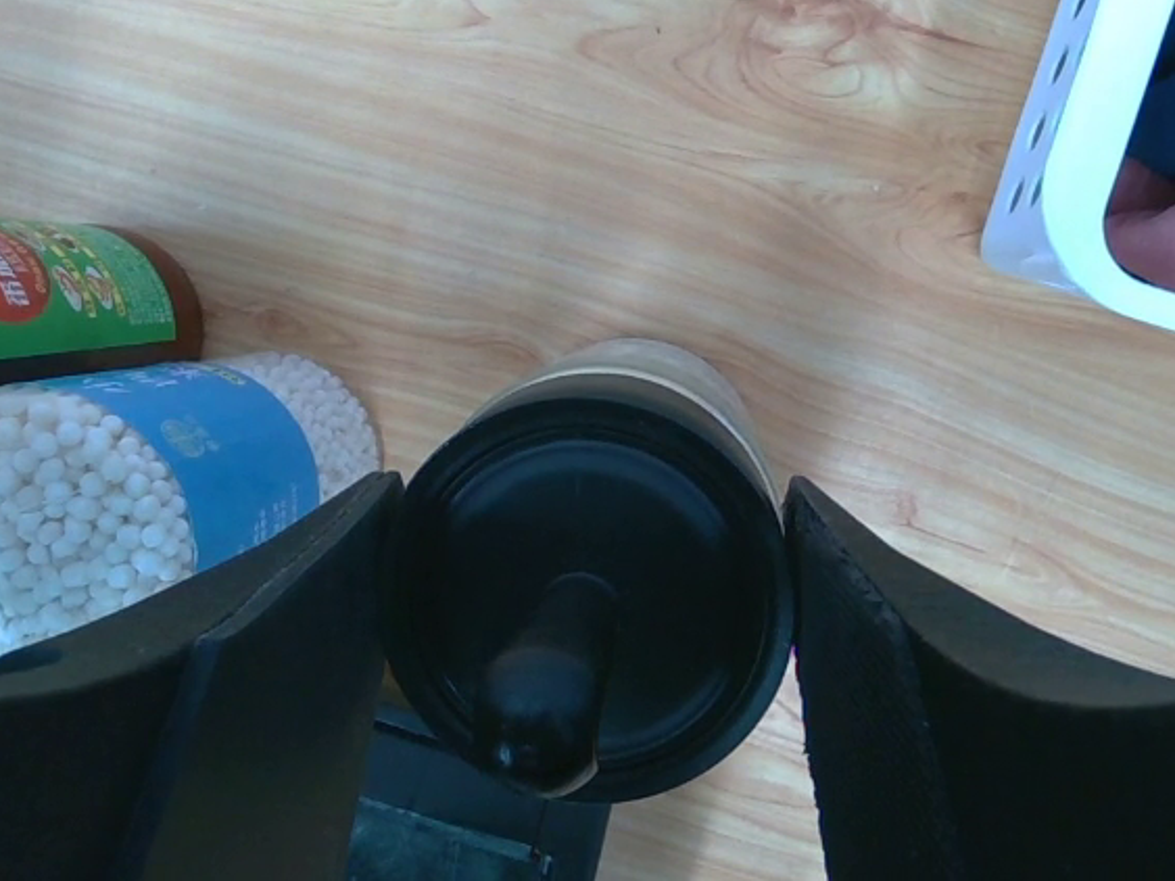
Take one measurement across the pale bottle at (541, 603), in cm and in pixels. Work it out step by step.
True size ≈ 6.0 cm
Edge pixels: (392, 666), (778, 506)
Size in pixels = √((778 − 392)² + (666 − 506)²) = 418 px
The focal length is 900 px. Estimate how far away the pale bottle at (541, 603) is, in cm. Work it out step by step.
Depth = focal length × true size ÷ size in pixels = 900 × 6.0 ÷ 418 = 12.9 cm
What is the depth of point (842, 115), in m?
0.224
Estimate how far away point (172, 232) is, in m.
0.243
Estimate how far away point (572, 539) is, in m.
0.125
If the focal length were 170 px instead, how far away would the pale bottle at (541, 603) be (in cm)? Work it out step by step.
Depth = focal length × true size ÷ size in pixels = 170 × 6.0 ÷ 418 = 2.4 cm
